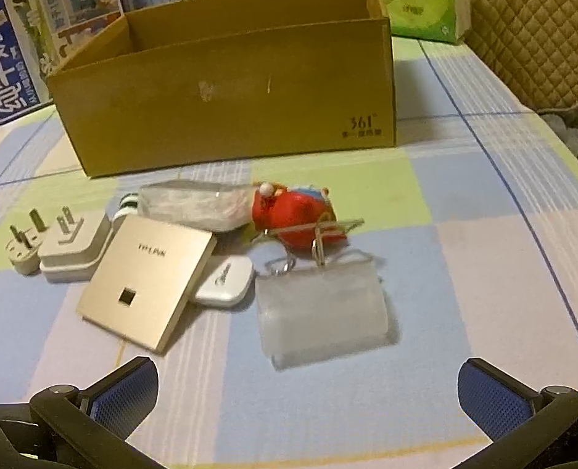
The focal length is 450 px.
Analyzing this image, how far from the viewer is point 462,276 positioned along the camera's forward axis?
0.293m

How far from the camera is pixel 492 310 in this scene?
267 millimetres

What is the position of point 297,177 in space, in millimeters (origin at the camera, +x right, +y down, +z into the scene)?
(8, -51, 411)

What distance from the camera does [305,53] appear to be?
36.8 centimetres

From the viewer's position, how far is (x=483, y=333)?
0.255m

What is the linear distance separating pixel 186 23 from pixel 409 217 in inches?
15.90

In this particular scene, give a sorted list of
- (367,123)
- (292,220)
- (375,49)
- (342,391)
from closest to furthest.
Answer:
(342,391) → (292,220) → (375,49) → (367,123)

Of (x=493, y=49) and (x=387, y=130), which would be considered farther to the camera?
(x=493, y=49)

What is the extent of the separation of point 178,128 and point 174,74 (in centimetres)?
5.8

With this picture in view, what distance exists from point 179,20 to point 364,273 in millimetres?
453

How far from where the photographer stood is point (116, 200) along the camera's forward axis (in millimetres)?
435

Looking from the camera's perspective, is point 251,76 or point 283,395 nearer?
point 283,395

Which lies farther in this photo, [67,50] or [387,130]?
[67,50]

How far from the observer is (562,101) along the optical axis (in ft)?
2.635

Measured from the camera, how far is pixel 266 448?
224mm

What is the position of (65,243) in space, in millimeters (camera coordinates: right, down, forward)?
(-181, 6, 345)

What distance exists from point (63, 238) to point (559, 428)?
364mm

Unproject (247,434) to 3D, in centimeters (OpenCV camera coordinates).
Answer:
(-2.3, 10.8, 23.2)

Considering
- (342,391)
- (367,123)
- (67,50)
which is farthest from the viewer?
(67,50)

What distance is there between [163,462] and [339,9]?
522mm

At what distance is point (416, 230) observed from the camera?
1.100ft

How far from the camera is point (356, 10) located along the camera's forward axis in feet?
1.721
